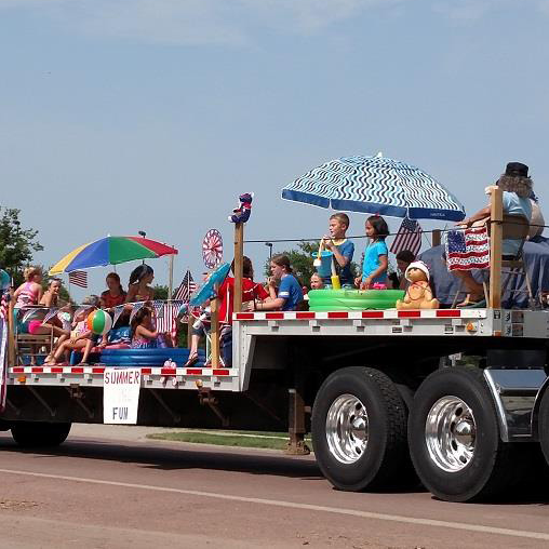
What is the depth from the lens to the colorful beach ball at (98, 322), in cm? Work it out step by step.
Opposite edges: (99, 309), (99, 335)
Physical size across the line of sight: about 30.5 cm
Size in the image = 335 - 309 = 26 px
Focal length: about 1360 px
Depth = focal length * physical size / size in the image = 1360 * 30.5 / 26 = 1595.4 cm
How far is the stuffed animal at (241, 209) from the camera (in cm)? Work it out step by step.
Opposite edges: (251, 193), (235, 224)
Physical size across the line of sight: about 35.5 cm
Size in the image = sqrt((251 - 235)^2 + (224 - 193)^2) = 35 px
Depth = focal length * physical size / size in the image = 1360 * 35.5 / 35 = 1379.4 cm
